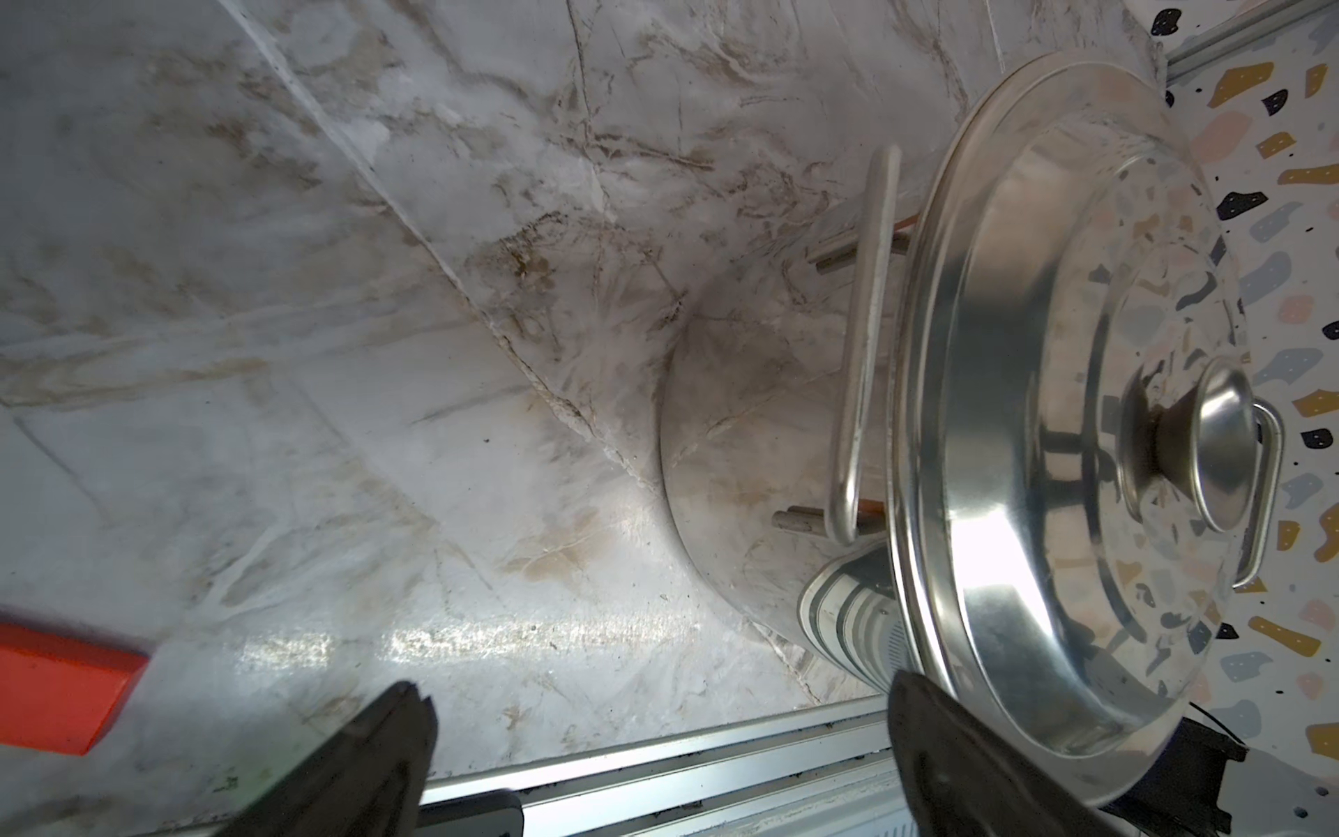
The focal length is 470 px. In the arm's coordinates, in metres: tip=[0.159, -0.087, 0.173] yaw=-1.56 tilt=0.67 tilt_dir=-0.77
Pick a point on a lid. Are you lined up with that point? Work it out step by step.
Lid: at (1071, 431)
Spot straight below the gripper: (506, 538)
Offset right in the picture ≈ 0.126 m
Offset up in the picture ≈ 0.051 m
Picture right, in the arm's axes = (cos(yaw), sin(yaw)) = (cos(-1.56), sin(-1.56)) = (0.011, -1.000)
Picture up, in the arm's axes = (-sin(yaw), cos(yaw)) = (1.000, 0.011)
Move = offset right · picture right + offset up · picture up = 0.126 · (0.011, -1.000) + 0.051 · (1.000, 0.011) = (0.052, -0.125) m
New position = tip + move = (0.159, -0.087) + (0.052, -0.125) = (0.211, -0.212) m
Length of the move = √(0.052² + (-0.125)²) = 0.135 m
Lined up (within 0.02 m)? 0.135 ≥ 0.02, so no
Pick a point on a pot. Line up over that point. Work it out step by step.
Pot: at (973, 475)
Spot straight below the gripper: (506, 538)
Offset right in the picture ≈ 0.091 m
Offset up in the picture ≈ 0.039 m
Picture right, in the arm's axes = (cos(yaw), sin(yaw)) = (cos(-1.56), sin(-1.56)) = (0.011, -1.000)
Picture up, in the arm's axes = (-sin(yaw), cos(yaw)) = (1.000, 0.011)
Move = offset right · picture right + offset up · picture up = 0.091 · (0.011, -1.000) + 0.039 · (1.000, 0.011) = (0.040, -0.091) m
New position = tip + move = (0.159, -0.087) + (0.040, -0.091) = (0.199, -0.178) m
Length of the move = √(0.040² + (-0.091)²) = 0.099 m
Lined up to begin with (within 0.02 m)? 0.099 ≥ 0.02, so no
